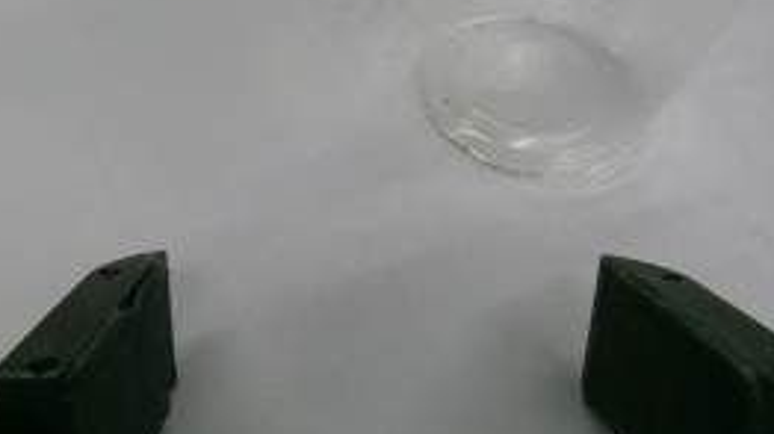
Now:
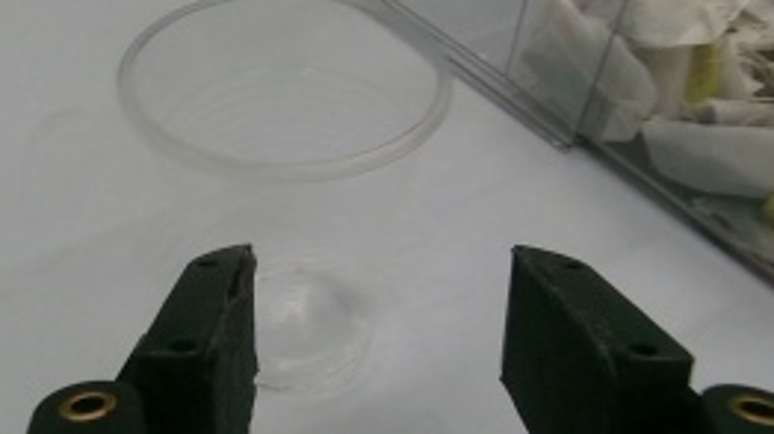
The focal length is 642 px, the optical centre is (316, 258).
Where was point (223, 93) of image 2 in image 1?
out of view
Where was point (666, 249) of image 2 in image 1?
out of view
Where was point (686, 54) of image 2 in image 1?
out of view
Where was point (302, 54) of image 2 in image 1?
out of view
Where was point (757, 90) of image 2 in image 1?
out of view
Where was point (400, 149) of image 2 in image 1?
out of view
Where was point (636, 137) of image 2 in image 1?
out of view
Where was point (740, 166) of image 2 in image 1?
out of view
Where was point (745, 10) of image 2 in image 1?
out of view
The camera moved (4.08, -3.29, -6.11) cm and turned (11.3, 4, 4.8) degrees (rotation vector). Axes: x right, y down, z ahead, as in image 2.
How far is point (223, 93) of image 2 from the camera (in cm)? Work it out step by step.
In image 1: out of view, so can't triangulate
Depth ≈ 16.4 cm
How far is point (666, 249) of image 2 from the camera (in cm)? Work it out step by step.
In image 1: out of view, so can't triangulate
Depth ≈ 23.0 cm
